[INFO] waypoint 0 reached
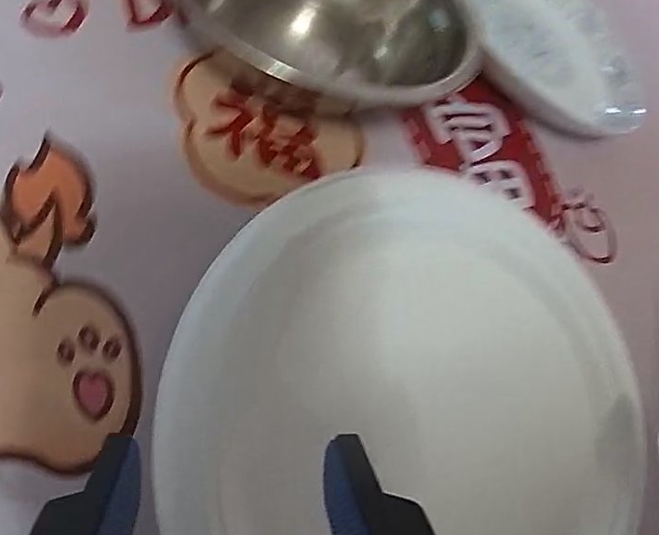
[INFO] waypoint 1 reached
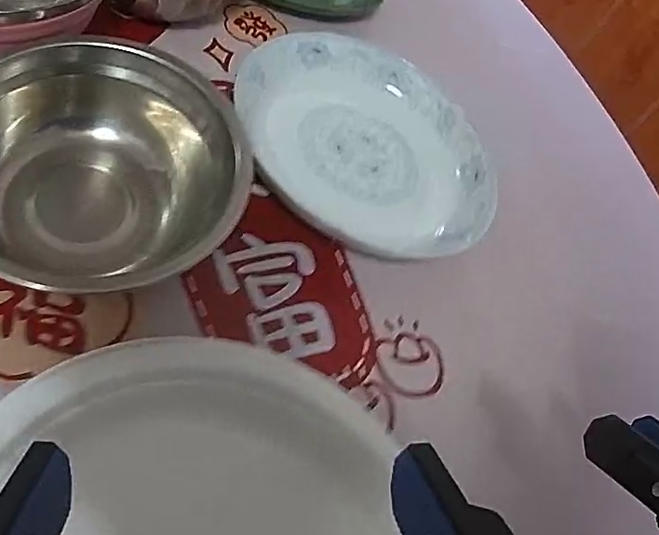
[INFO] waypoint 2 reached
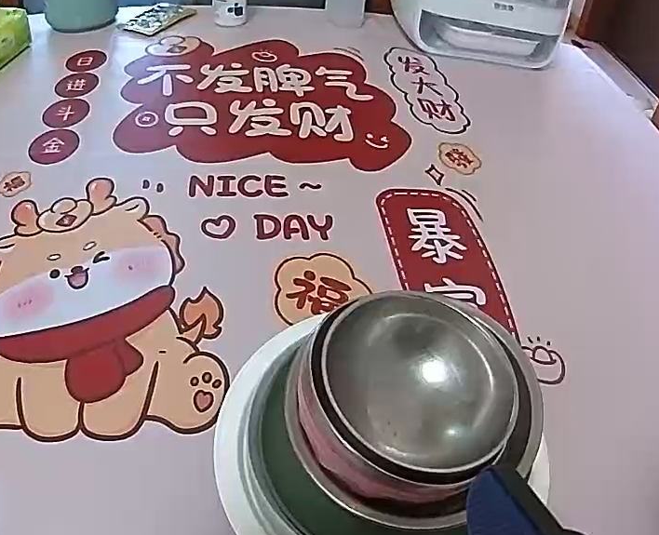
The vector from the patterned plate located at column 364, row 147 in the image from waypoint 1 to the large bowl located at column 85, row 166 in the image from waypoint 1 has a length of 18cm.
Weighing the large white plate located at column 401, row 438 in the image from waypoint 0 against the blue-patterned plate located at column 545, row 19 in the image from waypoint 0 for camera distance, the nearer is the large white plate.
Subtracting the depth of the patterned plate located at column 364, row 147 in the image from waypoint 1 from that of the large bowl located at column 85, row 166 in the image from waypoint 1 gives -8cm.
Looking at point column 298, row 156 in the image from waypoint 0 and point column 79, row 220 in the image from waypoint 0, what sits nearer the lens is point column 79, row 220 in the image from waypoint 0.
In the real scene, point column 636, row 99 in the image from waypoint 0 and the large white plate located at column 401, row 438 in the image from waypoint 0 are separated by 29cm, point to point.
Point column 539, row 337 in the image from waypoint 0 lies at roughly 26cm from the camera.
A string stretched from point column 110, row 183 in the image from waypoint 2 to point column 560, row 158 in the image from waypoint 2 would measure 52cm.
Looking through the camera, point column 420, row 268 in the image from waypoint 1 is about 34cm away.
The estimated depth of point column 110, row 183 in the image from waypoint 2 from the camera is 52cm.
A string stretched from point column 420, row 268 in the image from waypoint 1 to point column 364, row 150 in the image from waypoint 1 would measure 8cm.
